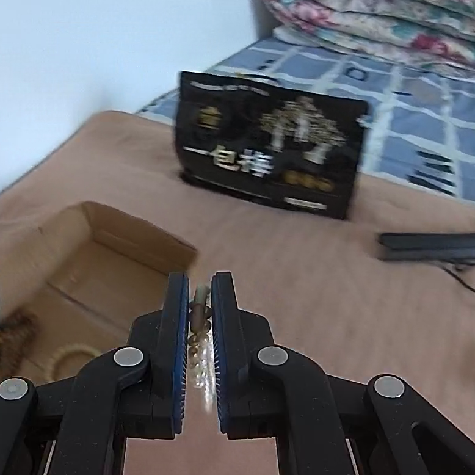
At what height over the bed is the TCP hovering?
0.201m
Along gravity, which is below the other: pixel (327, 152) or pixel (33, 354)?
Pixel (33, 354)
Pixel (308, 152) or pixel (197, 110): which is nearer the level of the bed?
Pixel (308, 152)
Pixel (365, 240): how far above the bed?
0.000m
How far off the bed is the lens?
0.308m
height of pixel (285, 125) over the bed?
0.107m
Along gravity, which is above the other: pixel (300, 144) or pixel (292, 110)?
Pixel (292, 110)
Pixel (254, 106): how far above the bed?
0.122m
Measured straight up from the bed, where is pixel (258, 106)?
0.123m
